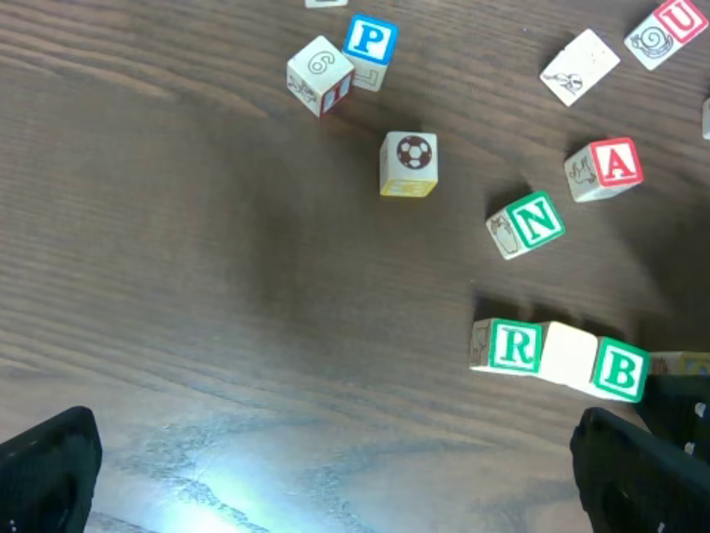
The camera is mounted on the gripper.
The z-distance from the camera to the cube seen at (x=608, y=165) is 30.2 centimeters.
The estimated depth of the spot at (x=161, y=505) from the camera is 26.0 centimeters.
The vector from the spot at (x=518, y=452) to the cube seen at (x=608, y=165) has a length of 18.4 centimeters.
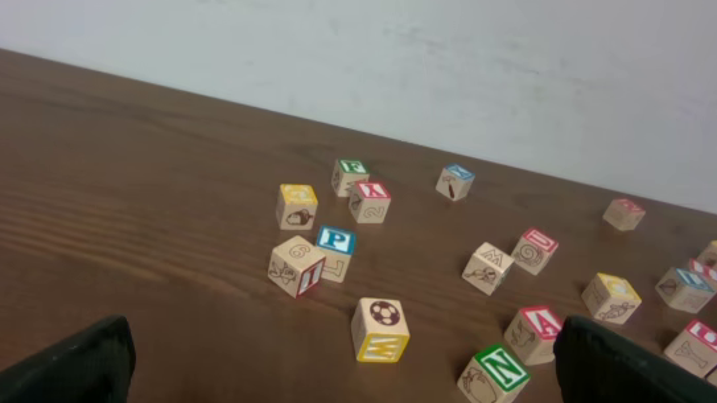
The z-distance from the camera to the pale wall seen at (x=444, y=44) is 55.3 centimeters.
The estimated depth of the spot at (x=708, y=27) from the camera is 54.9 centimeters.
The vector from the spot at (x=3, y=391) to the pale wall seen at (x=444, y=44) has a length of 56.7 centimeters.
